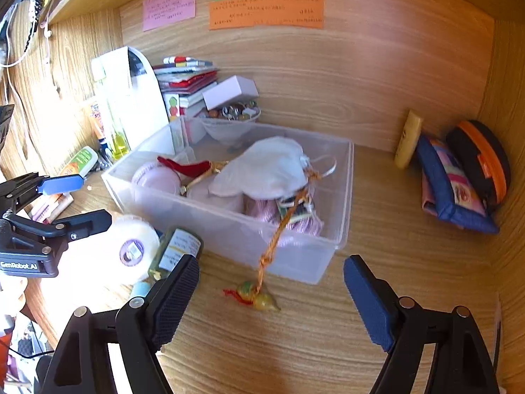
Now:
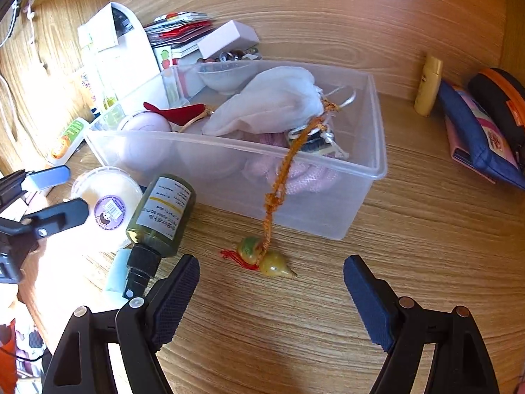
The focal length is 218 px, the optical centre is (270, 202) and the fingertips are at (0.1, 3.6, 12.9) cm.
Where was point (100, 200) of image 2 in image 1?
[124, 242]
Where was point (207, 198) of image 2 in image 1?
[212, 246]
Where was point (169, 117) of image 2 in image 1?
[179, 170]
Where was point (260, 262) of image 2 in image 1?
[254, 299]
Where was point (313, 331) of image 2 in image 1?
[292, 350]
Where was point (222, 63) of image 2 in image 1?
[224, 120]
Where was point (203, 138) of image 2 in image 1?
[212, 207]
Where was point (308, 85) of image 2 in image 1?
[296, 166]
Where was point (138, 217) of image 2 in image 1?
[160, 261]
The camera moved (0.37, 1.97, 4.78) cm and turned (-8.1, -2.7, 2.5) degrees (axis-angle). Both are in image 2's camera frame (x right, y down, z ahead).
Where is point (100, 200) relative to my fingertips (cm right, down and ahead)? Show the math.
In image 1: (124, 242)
Lens distortion: too large to triangulate
Estimated depth ~ 12.6 cm
Right of the camera ~ -12.7 cm
Down from the camera ~ -0.1 cm
Offset = (right, down, depth) - fingertips = (-12.7, -0.1, 12.6) - (0.1, 3.6, 12.9) = (-12.8, -3.7, -0.3) cm
Between the fingers? no
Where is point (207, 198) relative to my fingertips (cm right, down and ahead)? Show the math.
In image 1: (212, 246)
Lens distortion: too large to triangulate
Estimated depth ~ 16.7 cm
Right of the camera = (x - centre x) * depth / focal length = (207 - 270) * 16.7 / 218 = -4.8 cm
Down from the camera = (y - centre y) * depth / focal length = (198 - 202) * 16.7 / 218 = -0.3 cm
Offset = (right, down, depth) - fingertips = (-4.8, -0.3, 16.7) - (0.1, 3.6, 12.9) = (-4.9, -3.9, 3.8) cm
Between the fingers? no
